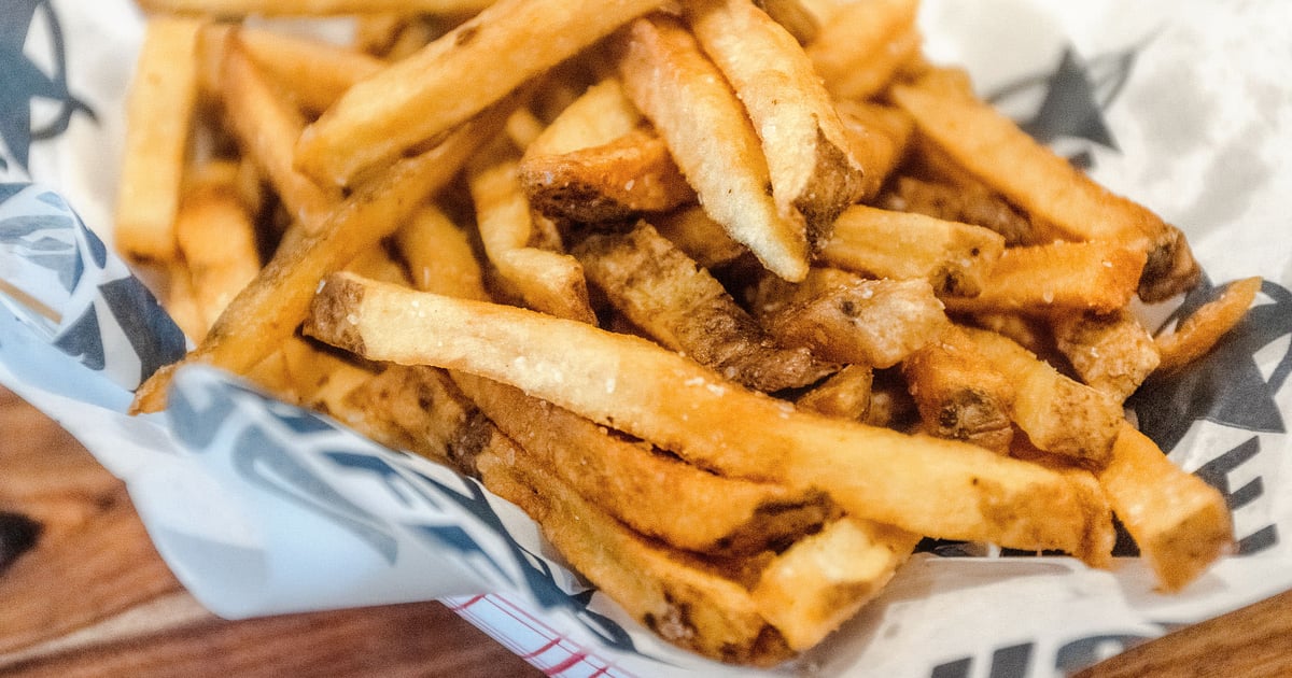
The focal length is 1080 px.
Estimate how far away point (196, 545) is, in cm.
15.1
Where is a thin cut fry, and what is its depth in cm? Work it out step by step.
Position in the image: (719, 415)
Endpoints: (319, 293), (1107, 538)
Apparent size = sqrt((1107 - 319)^2 + (538 - 293)^2) = 825 px
Real size ≈ 10.0 cm
Distance from the camera = focal length * real size / apparent size = 1080 * 10.0 / 825 = 13.1 cm
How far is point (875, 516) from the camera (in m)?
0.128
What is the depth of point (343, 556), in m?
0.137
